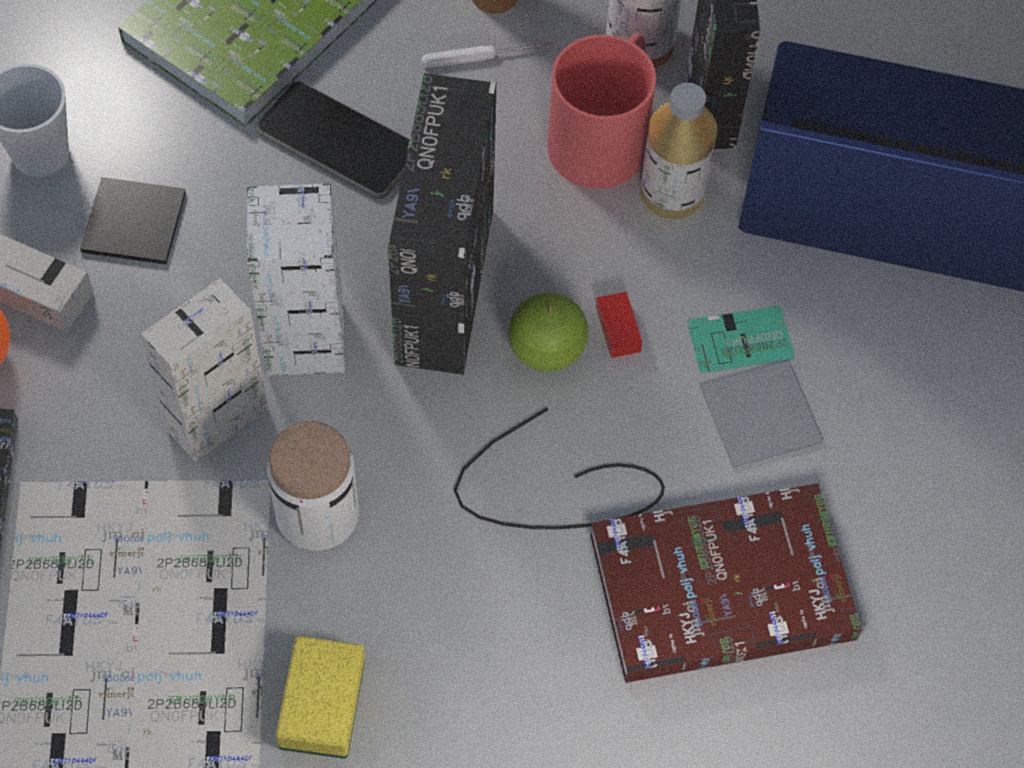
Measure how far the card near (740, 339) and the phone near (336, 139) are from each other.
0.4 meters
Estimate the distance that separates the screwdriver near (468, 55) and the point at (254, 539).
0.5 meters
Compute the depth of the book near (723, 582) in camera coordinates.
1.7 meters
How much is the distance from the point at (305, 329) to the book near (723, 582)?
0.4 meters
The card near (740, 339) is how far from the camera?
1.8 meters
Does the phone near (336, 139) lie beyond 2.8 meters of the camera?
nope
